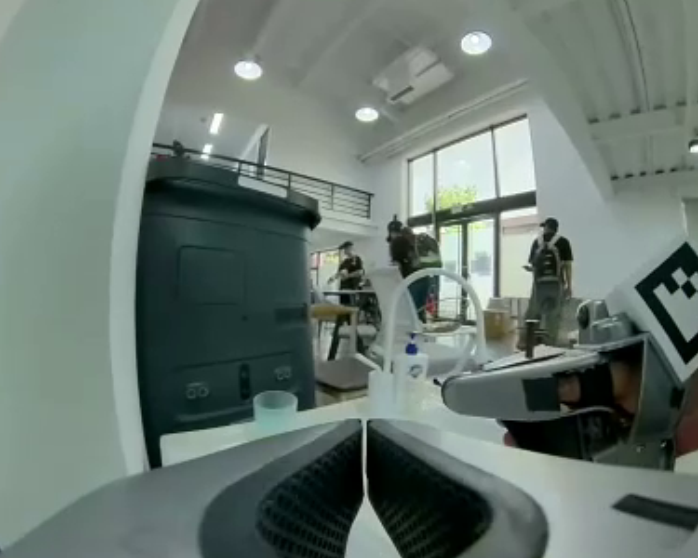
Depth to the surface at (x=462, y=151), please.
The depth is 567.3 centimeters.
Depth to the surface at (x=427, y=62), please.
The depth is 447.4 centimeters.
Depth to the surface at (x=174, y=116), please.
The depth is 478.2 centimeters.
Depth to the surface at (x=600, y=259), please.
The depth is 347.5 centimeters.
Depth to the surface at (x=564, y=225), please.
The depth is 391.3 centimeters.
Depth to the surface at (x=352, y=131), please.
The depth is 681.9 centimeters.
